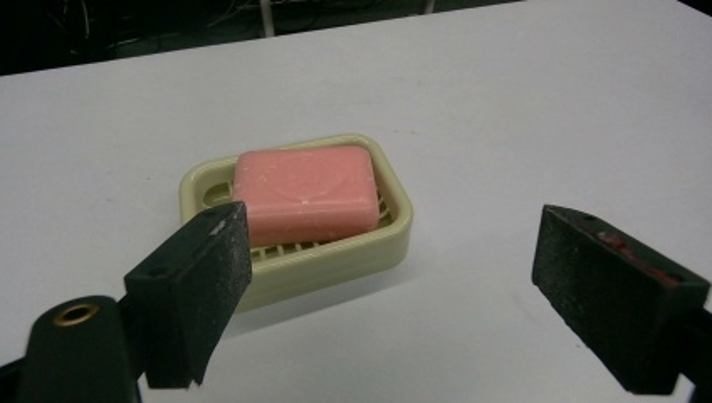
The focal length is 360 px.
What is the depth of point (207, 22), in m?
1.605
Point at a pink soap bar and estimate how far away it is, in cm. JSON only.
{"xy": [304, 188], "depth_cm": 19.1}
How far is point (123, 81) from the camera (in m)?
0.314
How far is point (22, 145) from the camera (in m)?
0.261
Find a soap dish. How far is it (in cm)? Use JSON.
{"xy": [294, 267], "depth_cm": 18.2}
